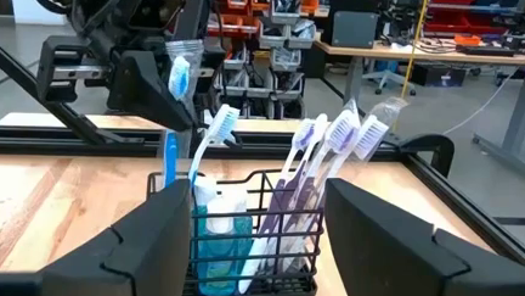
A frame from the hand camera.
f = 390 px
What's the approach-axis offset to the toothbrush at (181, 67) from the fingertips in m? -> 0.242 m
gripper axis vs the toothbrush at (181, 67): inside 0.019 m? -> no
